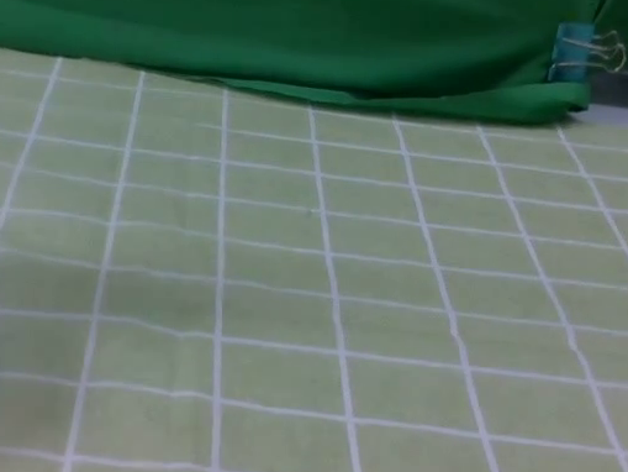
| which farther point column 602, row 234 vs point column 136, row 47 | point column 136, row 47 |
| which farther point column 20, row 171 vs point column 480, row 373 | point column 20, row 171 |
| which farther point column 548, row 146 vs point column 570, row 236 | point column 548, row 146 |
